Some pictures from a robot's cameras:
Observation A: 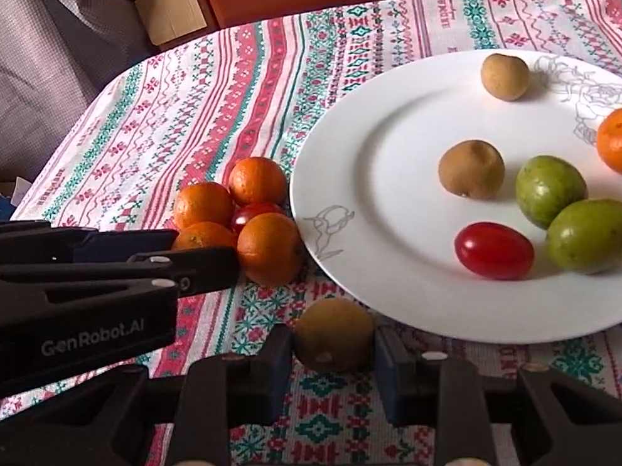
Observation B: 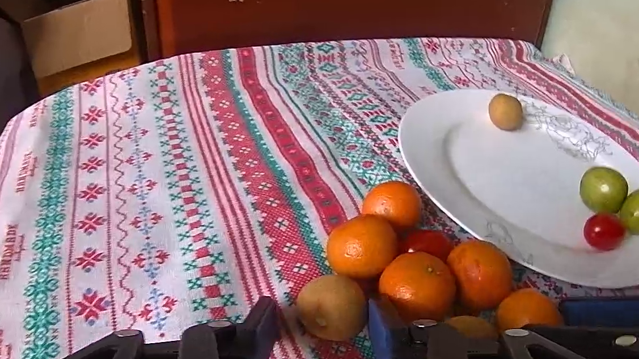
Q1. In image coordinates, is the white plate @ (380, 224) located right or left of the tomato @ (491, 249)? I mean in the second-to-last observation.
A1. left

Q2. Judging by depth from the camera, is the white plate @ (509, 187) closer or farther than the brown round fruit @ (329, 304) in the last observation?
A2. farther

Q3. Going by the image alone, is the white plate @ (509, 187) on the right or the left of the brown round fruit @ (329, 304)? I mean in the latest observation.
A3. right

